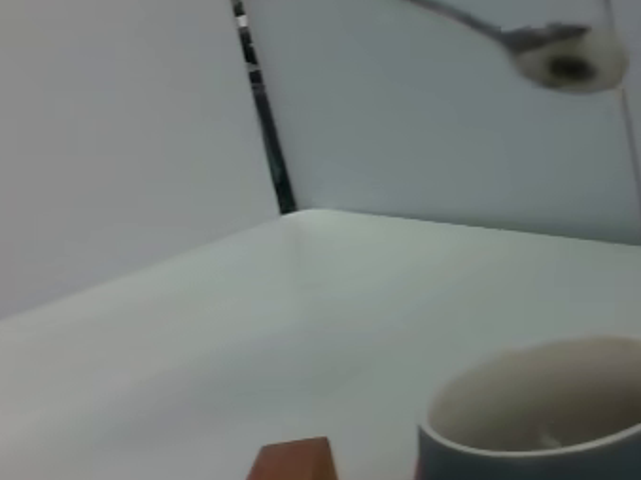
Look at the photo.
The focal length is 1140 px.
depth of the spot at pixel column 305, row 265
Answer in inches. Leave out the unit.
33.9
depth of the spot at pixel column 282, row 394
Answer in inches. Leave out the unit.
24.2
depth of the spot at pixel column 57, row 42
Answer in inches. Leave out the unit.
36.3
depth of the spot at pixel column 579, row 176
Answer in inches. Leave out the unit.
29.4
